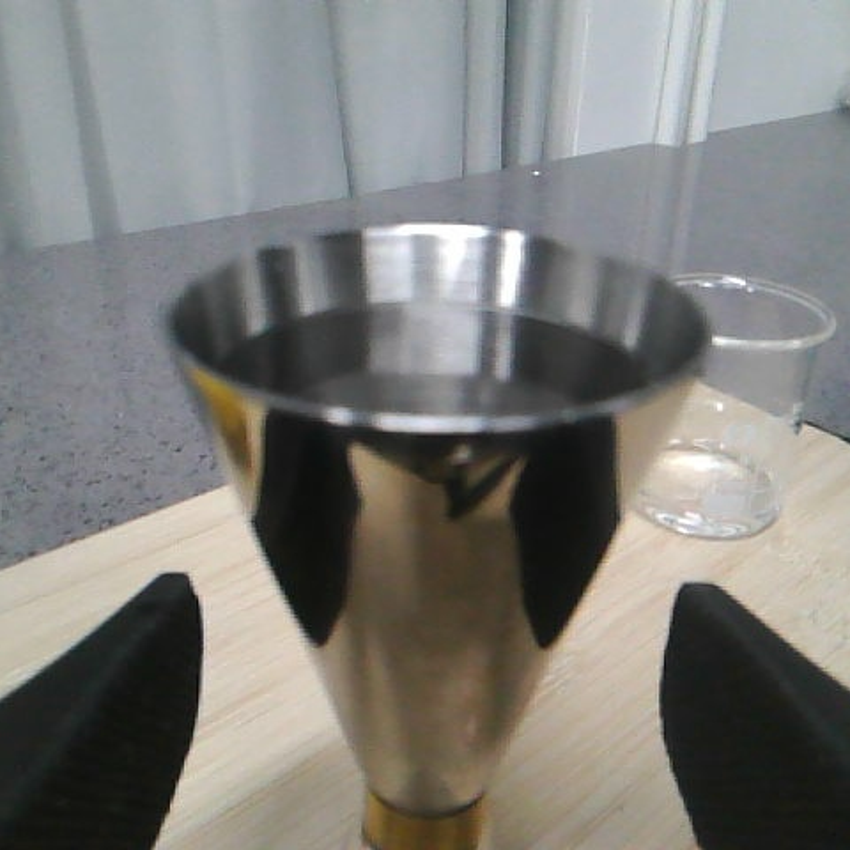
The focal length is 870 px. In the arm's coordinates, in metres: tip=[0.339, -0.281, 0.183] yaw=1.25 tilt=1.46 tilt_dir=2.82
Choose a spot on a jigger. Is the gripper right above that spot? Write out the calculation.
Jigger: pixel (441, 402)
Going straight down, the gripper lands at: (437, 637)
Offset right in the picture ≈ -0.001 m
Offset up in the picture ≈ -0.006 m, after correcting for the viewing angle (in raw pixels, the point is above the landing spot)
Picture right, in the arm's axes = (cos(yaw), sin(yaw)) = (cos(1.25), sin(1.25)) = (0.315, 0.949)
Picture up, in the arm's axes = (-sin(yaw), cos(yaw)) = (-0.949, 0.315)
Move = offset right × picture right + offset up × picture up = -0.001 × (0.315, 0.949) + (-0.006) × (-0.949, 0.315) = (0.005, -0.003) m
Target = tip + move = (0.339, -0.281) + (0.005, -0.003) = (0.344, -0.284) m
Distance to move = √(0.005² + (-0.003)²) = 0.006 m
Lined up (within 0.02 m)? 0.006 < 0.02, so yes
